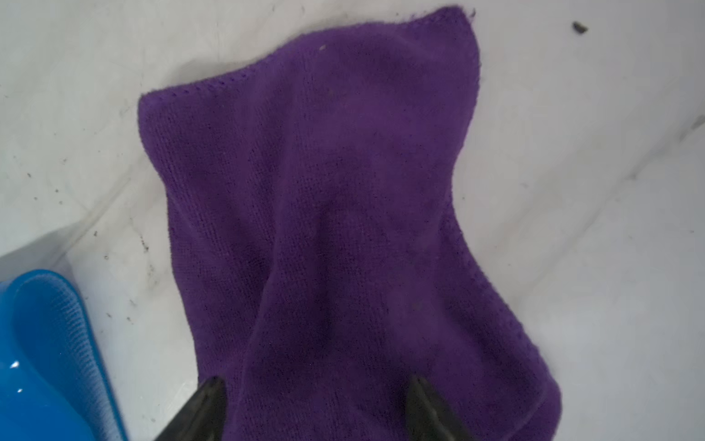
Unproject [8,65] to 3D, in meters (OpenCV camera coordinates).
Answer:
(-0.141, -0.060, 0.109)

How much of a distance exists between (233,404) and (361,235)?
0.069 meters

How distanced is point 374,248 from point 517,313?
69 millimetres

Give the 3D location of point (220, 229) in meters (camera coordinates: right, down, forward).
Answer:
(-0.048, 0.003, 0.105)

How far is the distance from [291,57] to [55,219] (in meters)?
0.118

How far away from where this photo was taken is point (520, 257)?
0.415ft

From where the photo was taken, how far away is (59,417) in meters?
0.111

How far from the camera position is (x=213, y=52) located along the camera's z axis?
0.371 ft

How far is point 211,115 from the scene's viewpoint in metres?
0.105

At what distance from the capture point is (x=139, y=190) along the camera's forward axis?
117mm

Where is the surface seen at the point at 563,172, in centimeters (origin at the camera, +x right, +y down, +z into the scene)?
(7.7, -1.7, 12.4)

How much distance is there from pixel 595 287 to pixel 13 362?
0.710 ft

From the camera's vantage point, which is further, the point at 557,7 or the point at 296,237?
the point at 557,7

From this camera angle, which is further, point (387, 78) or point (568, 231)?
point (568, 231)

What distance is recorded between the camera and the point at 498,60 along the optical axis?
11.9 centimetres

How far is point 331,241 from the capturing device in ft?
0.322

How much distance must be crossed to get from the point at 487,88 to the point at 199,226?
0.115 metres

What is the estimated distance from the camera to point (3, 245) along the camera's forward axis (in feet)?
0.382

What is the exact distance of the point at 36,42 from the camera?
109 mm

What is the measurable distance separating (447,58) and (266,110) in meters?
0.064
